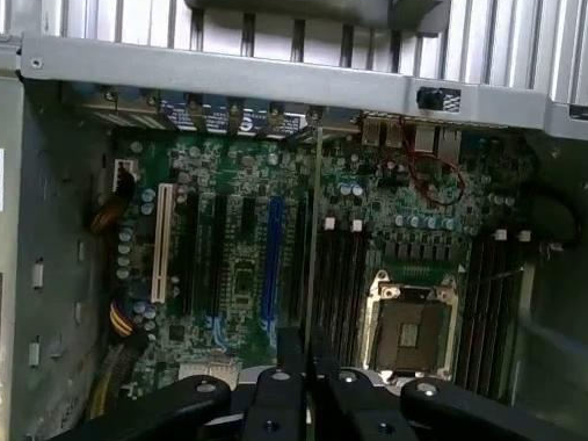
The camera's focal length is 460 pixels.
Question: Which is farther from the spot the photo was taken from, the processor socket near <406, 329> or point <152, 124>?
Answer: processor socket near <406, 329>

